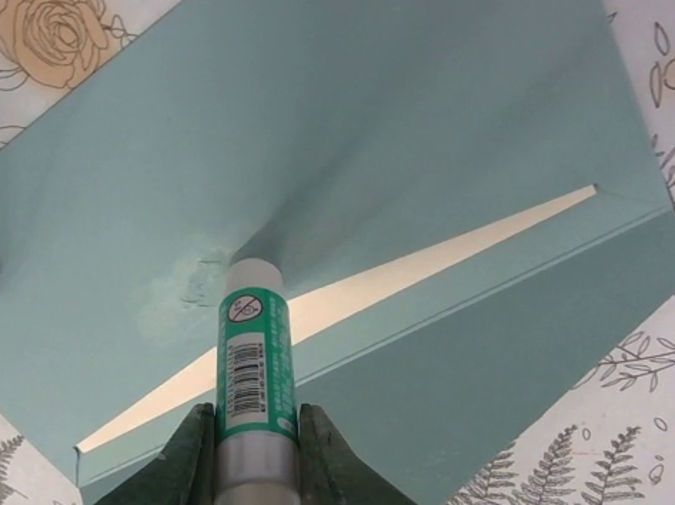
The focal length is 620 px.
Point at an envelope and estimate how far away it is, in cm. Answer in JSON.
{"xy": [334, 133], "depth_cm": 16.1}
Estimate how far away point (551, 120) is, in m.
0.154
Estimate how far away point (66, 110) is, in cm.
16.5
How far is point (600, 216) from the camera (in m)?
0.165
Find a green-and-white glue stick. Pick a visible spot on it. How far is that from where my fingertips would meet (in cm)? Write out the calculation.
Where the fingertips would meet: at (259, 416), depth ≈ 14.9 cm
Green-and-white glue stick: at (254, 384), depth ≈ 14.1 cm
Forward = object depth − fingertip depth = 14.1 − 14.9 = -0.8 cm
Right of the fingertips ≈ -0.1 cm
Down from the fingertips ≈ -0.8 cm
Total distance = √(forward² + right² + down²) = √((-0.8)² + (-0.1)² + (-0.8)²) = 1.1 cm
